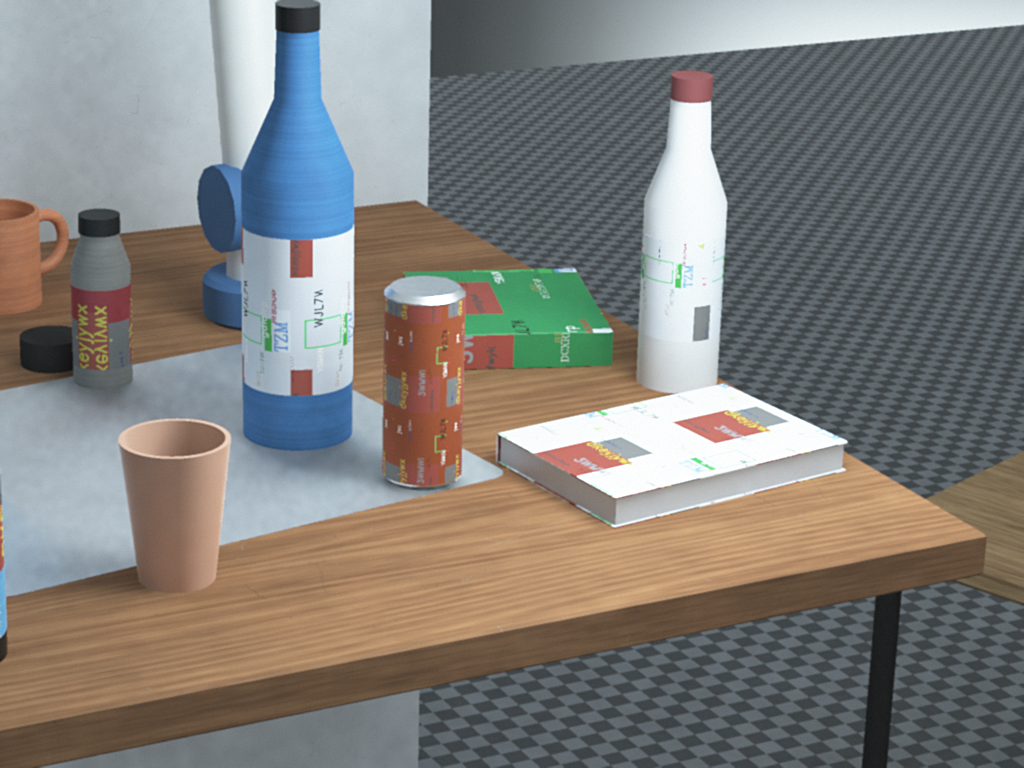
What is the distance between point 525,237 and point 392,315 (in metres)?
3.76

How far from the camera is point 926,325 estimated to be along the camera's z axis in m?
4.96

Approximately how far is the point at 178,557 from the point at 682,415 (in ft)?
1.37

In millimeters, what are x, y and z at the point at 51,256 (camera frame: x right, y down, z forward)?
(-370, -103, 2100)

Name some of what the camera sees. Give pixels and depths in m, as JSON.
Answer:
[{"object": "bottle", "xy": [297, 255], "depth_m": 1.736}, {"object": "book", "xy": [669, 454], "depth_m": 1.737}]

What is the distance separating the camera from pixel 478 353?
6.383 feet

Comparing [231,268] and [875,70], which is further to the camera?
[875,70]

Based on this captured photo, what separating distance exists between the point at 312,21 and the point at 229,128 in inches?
11.80

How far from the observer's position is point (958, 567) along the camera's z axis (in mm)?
1677

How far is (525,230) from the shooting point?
5.49 metres

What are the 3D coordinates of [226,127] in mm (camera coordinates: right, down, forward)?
(-218, -196, 1997)

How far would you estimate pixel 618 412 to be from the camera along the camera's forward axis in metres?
1.81

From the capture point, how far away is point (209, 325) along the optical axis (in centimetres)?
203.1

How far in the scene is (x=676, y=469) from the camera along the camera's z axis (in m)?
1.71

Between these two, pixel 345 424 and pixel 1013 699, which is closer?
pixel 345 424

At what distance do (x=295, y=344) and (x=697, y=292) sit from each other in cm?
31.2

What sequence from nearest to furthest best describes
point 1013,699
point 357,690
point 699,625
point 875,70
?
point 357,690 < point 699,625 < point 1013,699 < point 875,70

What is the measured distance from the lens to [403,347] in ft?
5.53
